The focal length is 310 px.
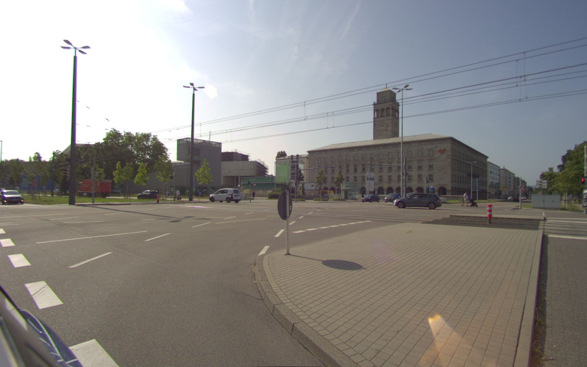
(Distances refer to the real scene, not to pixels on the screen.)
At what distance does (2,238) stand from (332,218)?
12.7m

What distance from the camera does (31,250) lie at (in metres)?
7.55

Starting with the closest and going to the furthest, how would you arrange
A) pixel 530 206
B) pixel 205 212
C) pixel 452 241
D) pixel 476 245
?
pixel 476 245 → pixel 452 241 → pixel 205 212 → pixel 530 206

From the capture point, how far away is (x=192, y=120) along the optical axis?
38.7 m

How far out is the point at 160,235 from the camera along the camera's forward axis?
404 inches

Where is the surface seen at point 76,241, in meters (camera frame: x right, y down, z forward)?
(-6.04, 1.64, 8.68)

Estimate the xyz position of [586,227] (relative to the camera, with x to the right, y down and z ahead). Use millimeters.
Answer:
(12713, 1870, 13040)

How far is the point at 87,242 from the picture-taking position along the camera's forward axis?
8604 millimetres

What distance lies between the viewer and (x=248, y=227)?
12.0 metres

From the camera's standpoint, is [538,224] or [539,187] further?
[539,187]

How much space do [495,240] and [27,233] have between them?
46.0 feet

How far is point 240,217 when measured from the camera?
52.3ft

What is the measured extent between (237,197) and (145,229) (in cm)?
2672

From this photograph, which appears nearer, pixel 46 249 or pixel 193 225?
pixel 46 249

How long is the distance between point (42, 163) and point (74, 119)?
1552 centimetres

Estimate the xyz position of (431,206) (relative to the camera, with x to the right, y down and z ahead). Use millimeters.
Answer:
(12691, 2052, 27224)

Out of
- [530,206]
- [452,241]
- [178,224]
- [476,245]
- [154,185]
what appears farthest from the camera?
[154,185]

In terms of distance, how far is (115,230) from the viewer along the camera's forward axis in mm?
10954

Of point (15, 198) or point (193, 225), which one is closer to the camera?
point (193, 225)

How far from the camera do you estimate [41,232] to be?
33.7 feet

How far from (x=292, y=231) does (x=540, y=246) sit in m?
6.74

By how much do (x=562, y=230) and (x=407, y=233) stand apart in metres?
7.41

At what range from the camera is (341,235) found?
9816 millimetres
